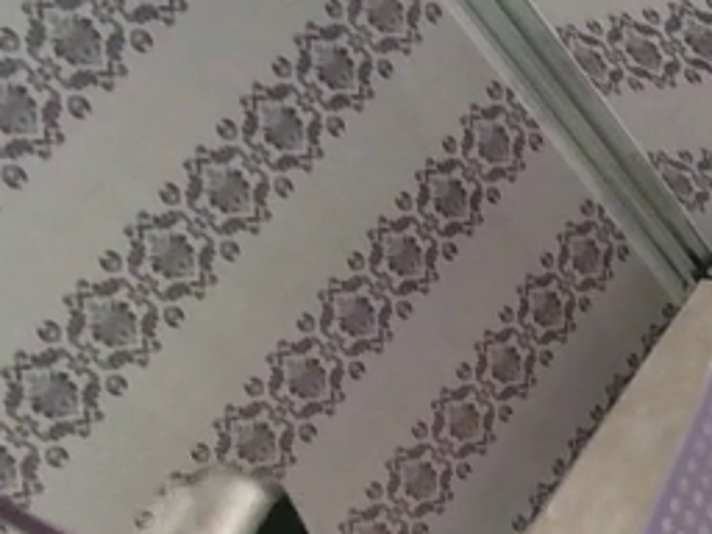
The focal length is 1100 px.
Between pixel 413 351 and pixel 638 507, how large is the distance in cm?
20.9

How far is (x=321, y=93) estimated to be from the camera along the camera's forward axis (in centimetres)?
80.1

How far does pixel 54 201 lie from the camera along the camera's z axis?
71.8cm

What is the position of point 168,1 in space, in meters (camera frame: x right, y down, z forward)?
(-0.120, -0.170, 0.746)

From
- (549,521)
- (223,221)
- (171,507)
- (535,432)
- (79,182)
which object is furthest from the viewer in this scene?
(535,432)

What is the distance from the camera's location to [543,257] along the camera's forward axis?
90.3 centimetres

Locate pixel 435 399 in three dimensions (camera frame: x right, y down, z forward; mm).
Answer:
(63, 105, 862)

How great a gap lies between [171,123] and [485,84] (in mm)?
255

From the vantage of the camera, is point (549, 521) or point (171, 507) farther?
point (549, 521)

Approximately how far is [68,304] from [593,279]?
437mm

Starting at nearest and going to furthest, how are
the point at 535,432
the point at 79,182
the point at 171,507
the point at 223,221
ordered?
the point at 171,507 → the point at 79,182 → the point at 223,221 → the point at 535,432

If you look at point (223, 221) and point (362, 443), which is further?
point (362, 443)

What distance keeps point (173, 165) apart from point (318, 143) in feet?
0.354

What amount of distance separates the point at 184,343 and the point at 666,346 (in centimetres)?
38.6

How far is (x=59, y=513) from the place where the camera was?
2.393 ft

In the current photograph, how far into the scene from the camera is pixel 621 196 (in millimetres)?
919

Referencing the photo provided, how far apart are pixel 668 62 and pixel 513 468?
1.140ft

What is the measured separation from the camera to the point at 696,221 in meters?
0.922

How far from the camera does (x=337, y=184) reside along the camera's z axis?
812mm

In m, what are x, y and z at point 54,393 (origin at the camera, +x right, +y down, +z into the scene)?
(-0.194, 0.083, 0.724)

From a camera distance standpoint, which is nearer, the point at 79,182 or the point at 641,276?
the point at 79,182

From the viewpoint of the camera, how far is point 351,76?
811 millimetres

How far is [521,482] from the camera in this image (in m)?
0.904
